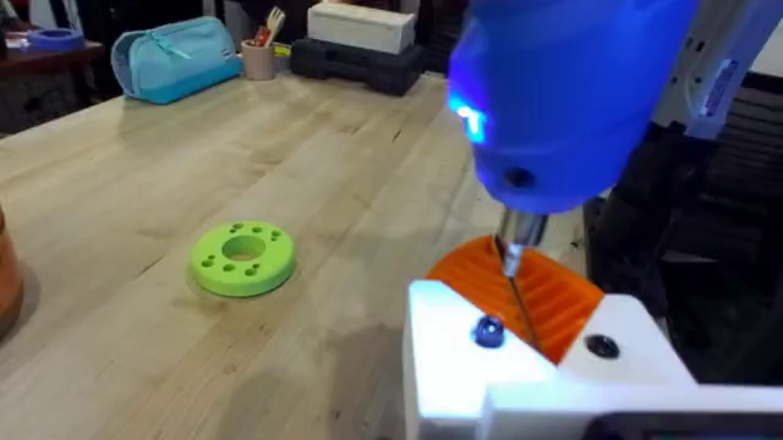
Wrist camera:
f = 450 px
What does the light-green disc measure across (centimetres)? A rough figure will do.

around 9 centimeters

